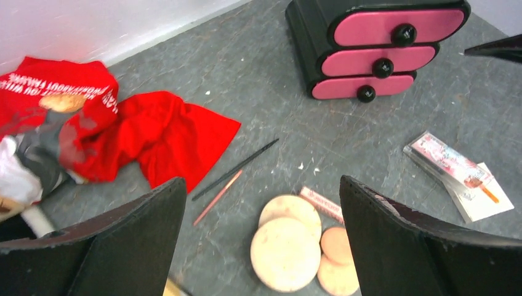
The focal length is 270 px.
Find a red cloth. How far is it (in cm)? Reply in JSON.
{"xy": [165, 132], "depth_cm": 40.7}
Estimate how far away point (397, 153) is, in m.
0.439
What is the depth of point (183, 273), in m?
0.336
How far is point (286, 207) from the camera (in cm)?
37.1
